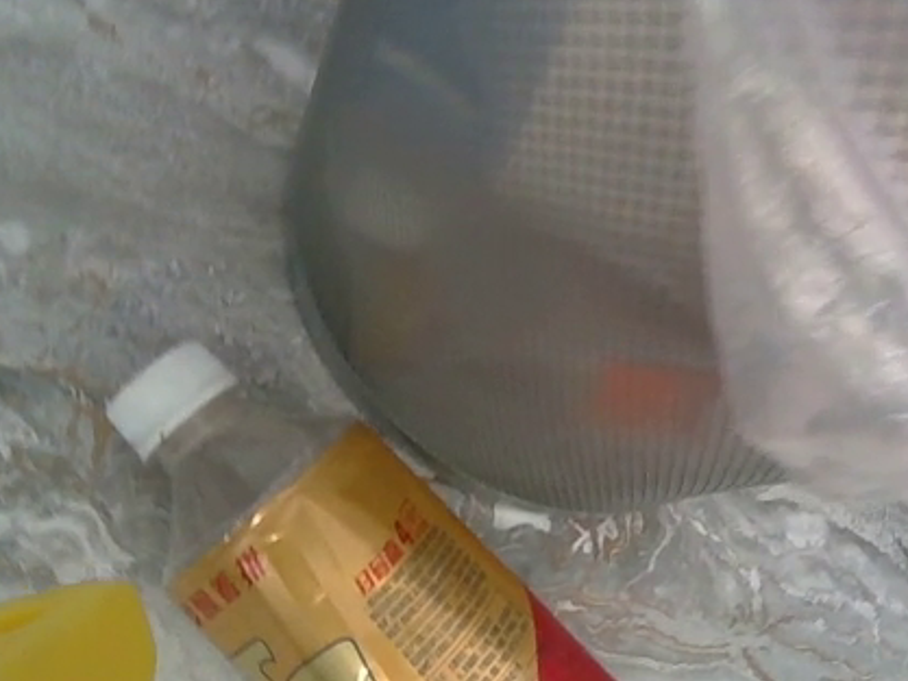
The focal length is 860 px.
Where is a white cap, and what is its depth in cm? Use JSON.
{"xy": [186, 377], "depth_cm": 21.4}
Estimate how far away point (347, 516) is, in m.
0.20
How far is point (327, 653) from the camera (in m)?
0.20
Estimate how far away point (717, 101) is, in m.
0.10
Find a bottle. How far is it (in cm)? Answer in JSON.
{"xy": [321, 562], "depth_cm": 19.9}
